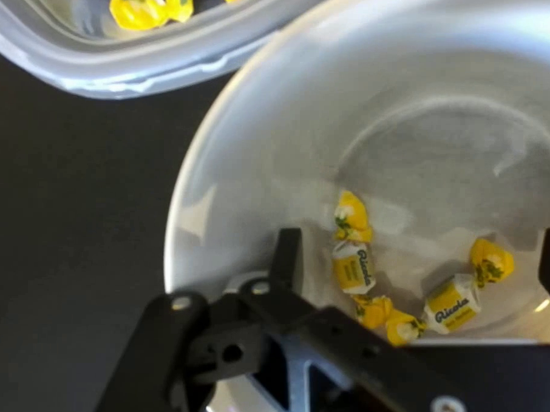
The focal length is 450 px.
(1) The candy at (453, 306): how wide in inches?
Solution: ~0.7 inches
(2) How far away does the plastic tub at (45, 22) sit from the point where this was shot in inches?
Solution: ~5.7 inches
(3) Distance, the candy at (453, 306) to the plastic tub at (45, 22) in inches?
Solution: ~6.9 inches
(4) Need to know how long the candy at (453, 306) is before moving on. I need it in inches.
Solution: ~1.0 inches
(5) So how far away from us is the candy at (453, 306) in this picture in inches?
Solution: ~7.1 inches
